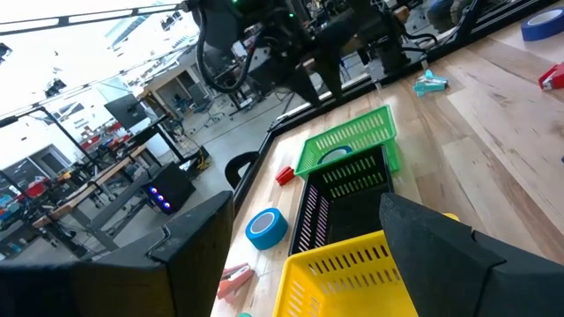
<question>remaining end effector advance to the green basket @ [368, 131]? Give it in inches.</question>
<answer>Around 14.1 inches.</answer>
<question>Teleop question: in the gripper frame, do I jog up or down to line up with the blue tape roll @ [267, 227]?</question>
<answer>Down.</answer>
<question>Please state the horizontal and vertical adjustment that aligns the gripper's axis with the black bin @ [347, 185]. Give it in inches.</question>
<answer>Right by 3.0 inches, down by 4.4 inches.</answer>
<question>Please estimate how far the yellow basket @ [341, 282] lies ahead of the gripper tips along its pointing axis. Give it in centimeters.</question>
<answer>Around 11.9 centimeters.</answer>
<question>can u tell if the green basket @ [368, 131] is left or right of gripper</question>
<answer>Right.</answer>
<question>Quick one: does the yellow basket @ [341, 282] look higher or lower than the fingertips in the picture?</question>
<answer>Lower.</answer>
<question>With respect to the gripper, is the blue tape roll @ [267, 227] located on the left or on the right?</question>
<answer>Left.</answer>
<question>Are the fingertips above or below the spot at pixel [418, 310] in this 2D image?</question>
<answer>Above.</answer>
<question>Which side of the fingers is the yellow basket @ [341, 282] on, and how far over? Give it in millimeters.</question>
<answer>Right by 44 millimeters.</answer>
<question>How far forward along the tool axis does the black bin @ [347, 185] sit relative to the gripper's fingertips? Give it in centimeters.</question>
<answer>Around 26.7 centimeters.</answer>
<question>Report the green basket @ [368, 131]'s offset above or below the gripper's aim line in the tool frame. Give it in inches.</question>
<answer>Down by 2.3 inches.</answer>
